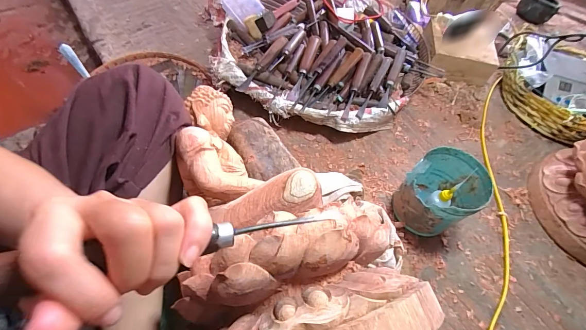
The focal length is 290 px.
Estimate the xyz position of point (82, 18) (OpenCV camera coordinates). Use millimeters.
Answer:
(-552, -382, 769)

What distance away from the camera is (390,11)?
0.782 meters

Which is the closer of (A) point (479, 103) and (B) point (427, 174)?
(B) point (427, 174)

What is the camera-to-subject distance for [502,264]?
1.654 ft

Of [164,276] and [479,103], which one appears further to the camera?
[479,103]

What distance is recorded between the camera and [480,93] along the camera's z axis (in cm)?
72.2

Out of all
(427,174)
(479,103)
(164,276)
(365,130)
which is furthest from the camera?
(479,103)

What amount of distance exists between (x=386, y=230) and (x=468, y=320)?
28.6cm

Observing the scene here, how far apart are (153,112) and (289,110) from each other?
276 mm

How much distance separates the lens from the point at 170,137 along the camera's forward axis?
35.8cm

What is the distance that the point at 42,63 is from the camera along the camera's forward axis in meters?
0.732

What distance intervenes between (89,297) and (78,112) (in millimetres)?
284

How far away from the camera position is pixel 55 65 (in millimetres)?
738

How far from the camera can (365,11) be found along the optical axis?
0.773m

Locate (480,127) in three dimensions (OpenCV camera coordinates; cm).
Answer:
(42.0, -8.4, 65.9)

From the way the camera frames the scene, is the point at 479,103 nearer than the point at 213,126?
No

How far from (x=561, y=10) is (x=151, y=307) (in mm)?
1467

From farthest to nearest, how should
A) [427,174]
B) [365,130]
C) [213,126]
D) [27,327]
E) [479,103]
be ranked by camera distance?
[479,103]
[365,130]
[427,174]
[213,126]
[27,327]

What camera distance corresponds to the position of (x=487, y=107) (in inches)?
27.45

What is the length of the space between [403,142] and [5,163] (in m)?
0.613

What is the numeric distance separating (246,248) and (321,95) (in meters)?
0.431

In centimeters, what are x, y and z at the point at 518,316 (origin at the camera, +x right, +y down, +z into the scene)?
(35.3, 23.7, 46.0)

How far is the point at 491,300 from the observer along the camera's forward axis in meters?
0.470
